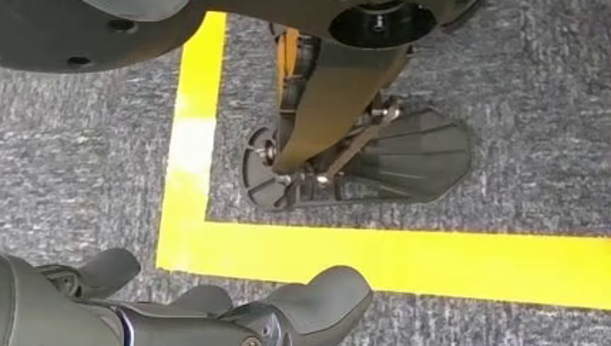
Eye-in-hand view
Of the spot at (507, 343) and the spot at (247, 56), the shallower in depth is the spot at (507, 343).
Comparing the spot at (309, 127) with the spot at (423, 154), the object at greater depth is the spot at (423, 154).
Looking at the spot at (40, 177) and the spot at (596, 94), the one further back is the spot at (40, 177).
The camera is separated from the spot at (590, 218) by 23.2 inches.
